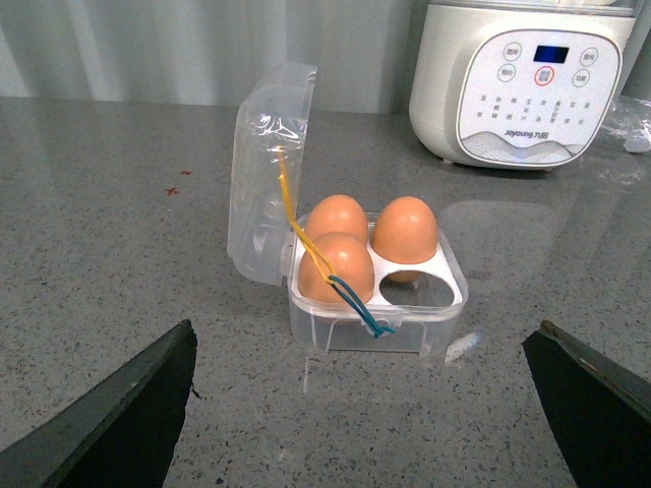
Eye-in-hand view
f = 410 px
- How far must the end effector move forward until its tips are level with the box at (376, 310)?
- Still 8.8 cm.
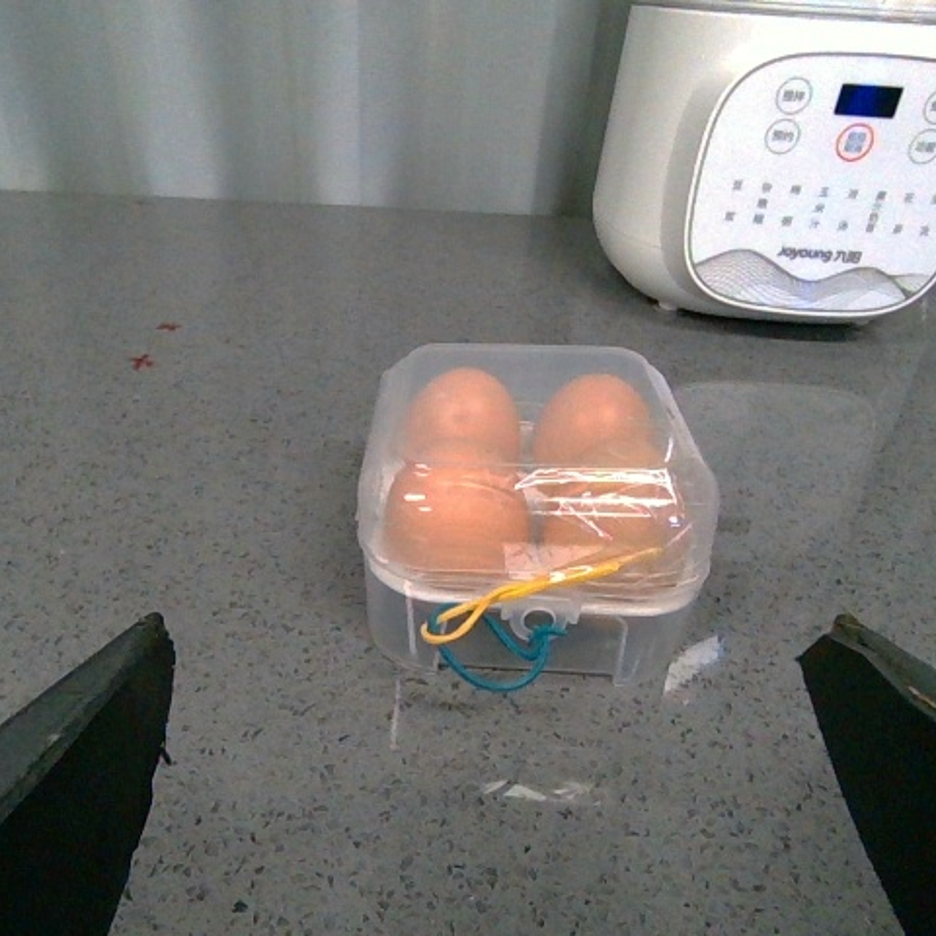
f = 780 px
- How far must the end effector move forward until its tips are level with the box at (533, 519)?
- Still 10.3 cm.
